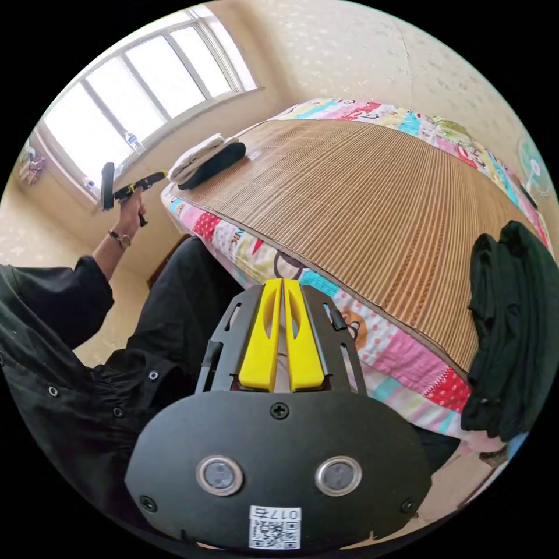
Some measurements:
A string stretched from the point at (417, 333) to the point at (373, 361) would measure 10.2 cm.
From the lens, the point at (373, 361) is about 27.0 cm away.
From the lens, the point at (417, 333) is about 23.4 cm away.
